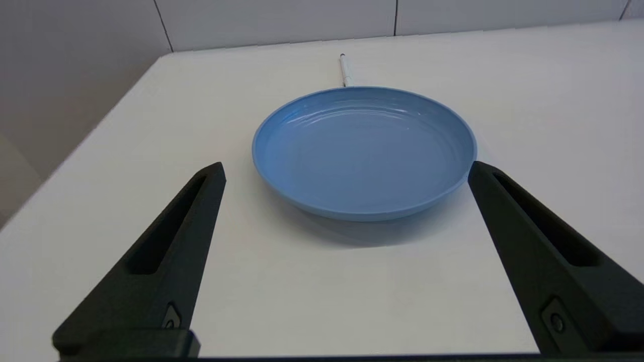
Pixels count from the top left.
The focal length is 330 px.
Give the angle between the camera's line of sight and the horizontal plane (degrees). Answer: about 41 degrees
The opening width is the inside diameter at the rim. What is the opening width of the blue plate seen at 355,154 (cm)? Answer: about 19 cm
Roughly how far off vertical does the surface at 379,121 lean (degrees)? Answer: about 85 degrees
